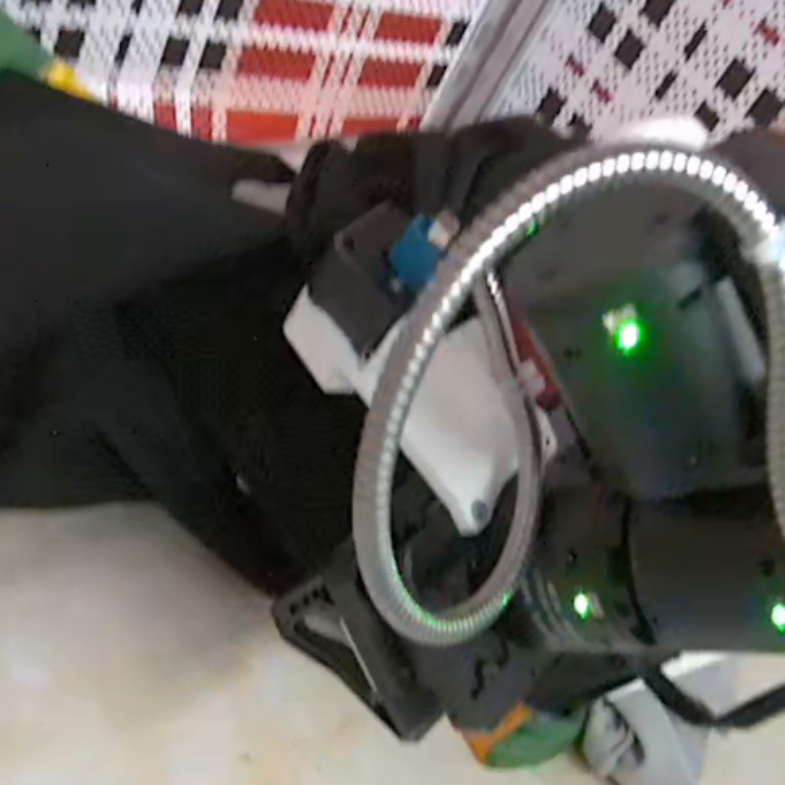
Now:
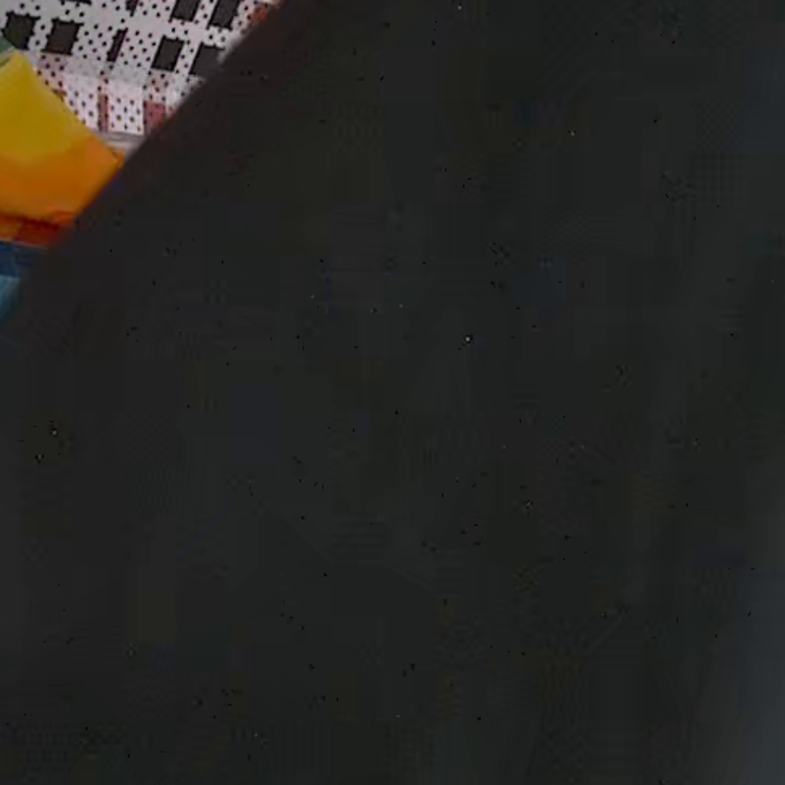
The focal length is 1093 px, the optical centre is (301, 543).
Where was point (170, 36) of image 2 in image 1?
[177, 35]
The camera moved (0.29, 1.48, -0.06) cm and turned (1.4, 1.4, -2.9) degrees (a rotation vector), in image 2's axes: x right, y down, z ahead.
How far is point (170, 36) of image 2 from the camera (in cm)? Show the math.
Same point in image 1: (177, 35)
Lens distortion: small, but non-square pixels can throw off triangulation
Depth by eye ≈ 70.5 cm
